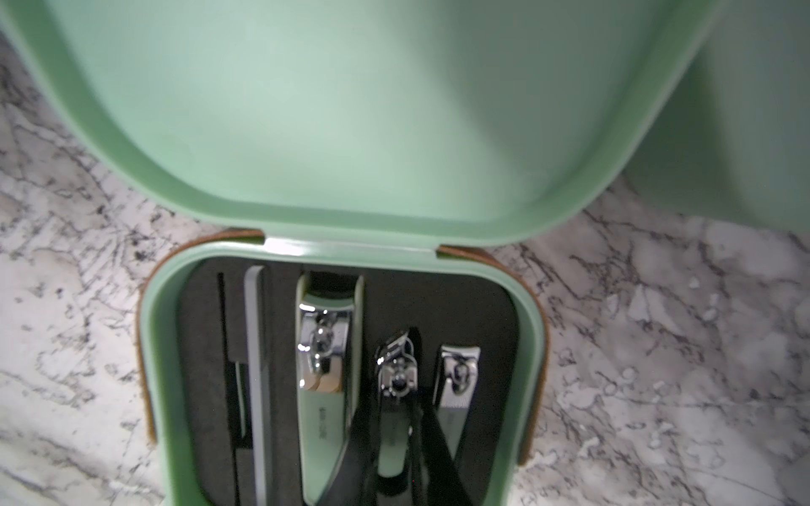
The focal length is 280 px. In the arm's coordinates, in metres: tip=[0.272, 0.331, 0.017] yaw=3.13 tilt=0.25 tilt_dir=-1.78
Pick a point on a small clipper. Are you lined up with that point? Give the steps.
Small clipper: pixel (457, 366)
Spot straight below the gripper: (397, 408)
Gap right in the image: about 0.017 m
Gap up in the image: about 0.021 m
Image right, in the arm's axes = (cos(yaw), sin(yaw)) = (cos(3.13), sin(3.13)) = (-1.000, 0.012)
Image up, in the arm's axes = (-sin(yaw), cos(yaw)) = (-0.012, -1.000)
Move = gap right * image right + gap up * image up = 0.017 * (-1.000, 0.012) + 0.021 * (-0.012, -1.000) = (-0.017, -0.021) m
New position = tip + move = (0.272, 0.331) + (-0.017, -0.021) = (0.255, 0.310) m
Distance to move = sqrt((-0.017)^2 + (-0.021)^2) = 0.027 m
Lined up (within 0.02 m)? 0.027 >= 0.02, so no
